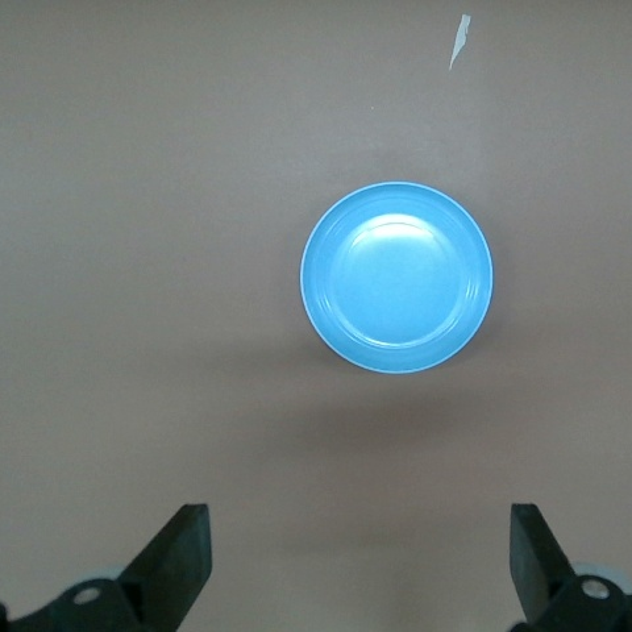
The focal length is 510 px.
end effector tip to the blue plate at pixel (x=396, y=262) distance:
39.4 cm.
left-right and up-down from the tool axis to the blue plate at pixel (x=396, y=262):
Right by 1.3 cm, up by 9.1 cm.
